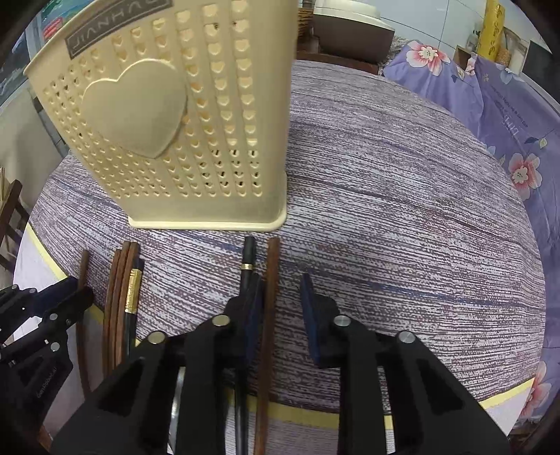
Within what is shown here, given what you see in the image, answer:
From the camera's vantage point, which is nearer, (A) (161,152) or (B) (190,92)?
(B) (190,92)

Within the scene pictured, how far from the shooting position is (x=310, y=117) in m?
0.228

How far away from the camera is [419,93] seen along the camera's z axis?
0.416 metres

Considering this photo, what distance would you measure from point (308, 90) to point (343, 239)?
24.5 cm

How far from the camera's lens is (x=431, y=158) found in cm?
19.8

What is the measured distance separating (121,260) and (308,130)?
0.699ft

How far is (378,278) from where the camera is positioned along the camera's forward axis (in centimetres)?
12.9

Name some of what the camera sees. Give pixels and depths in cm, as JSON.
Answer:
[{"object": "black chopstick", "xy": [247, 259], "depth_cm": 13.2}]

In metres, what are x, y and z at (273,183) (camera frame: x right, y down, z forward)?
(-0.004, -0.023, 0.114)

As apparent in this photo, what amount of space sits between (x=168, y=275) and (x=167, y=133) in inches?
3.74

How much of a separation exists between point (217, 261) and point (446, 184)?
0.232m

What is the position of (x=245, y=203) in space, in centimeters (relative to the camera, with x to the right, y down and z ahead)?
(-2.1, -1.4, 12.6)

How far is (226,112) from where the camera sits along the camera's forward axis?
73mm

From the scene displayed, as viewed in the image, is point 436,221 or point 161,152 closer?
point 161,152

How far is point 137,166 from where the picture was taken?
97 mm

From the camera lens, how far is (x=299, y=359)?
4.14 inches

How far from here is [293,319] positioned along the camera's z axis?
0.118 m
